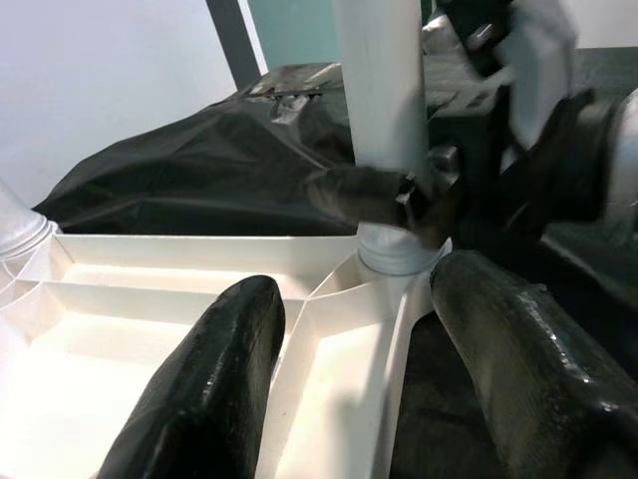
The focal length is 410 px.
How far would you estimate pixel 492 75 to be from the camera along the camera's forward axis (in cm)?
17.1

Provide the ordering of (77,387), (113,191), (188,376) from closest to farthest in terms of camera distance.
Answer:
(188,376), (77,387), (113,191)

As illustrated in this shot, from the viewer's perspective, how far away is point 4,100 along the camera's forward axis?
1.626 feet

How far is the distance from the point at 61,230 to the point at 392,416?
360mm

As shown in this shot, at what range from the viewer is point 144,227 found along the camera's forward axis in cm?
36.6

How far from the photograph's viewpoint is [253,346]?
7.3 centimetres

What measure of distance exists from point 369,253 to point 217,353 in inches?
6.45

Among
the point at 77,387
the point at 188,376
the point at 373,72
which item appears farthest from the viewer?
the point at 77,387

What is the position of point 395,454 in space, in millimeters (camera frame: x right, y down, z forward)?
(32, 97, 181)

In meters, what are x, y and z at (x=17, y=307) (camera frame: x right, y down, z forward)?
(-0.235, 0.052, 0.307)

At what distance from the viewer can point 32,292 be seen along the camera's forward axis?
313 mm

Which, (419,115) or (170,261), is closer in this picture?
(419,115)

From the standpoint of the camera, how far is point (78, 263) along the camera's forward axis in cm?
33.6

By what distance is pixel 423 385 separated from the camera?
0.201 metres

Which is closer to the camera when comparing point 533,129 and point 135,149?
point 533,129

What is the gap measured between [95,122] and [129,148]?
16.7 cm

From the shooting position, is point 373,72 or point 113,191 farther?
point 113,191

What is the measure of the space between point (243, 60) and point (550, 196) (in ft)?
2.449

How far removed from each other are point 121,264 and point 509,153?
297mm

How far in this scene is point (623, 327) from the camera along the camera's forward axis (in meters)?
0.203

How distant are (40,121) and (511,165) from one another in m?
0.591

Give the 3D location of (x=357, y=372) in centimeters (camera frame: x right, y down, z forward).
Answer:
(1.8, 7.0, 21.3)

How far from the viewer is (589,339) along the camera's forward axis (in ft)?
0.203
